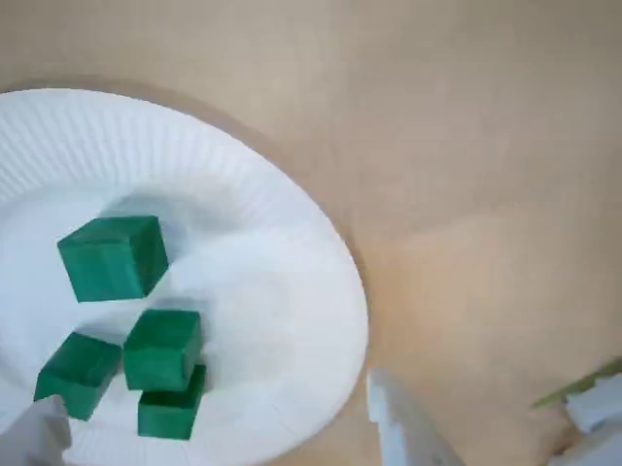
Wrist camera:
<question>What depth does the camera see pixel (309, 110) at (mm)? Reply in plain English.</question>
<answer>Looking through the camera, pixel (309, 110) is about 110 mm away.</answer>
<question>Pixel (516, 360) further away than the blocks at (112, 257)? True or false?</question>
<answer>true</answer>
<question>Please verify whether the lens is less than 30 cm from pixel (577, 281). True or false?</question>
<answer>true</answer>
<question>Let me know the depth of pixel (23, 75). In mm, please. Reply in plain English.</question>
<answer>Along the camera's viewing axis, pixel (23, 75) is 105 mm out.</answer>
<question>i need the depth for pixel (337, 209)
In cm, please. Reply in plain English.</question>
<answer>The depth of pixel (337, 209) is 12.5 cm.</answer>
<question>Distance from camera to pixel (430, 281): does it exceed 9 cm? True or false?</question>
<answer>true</answer>
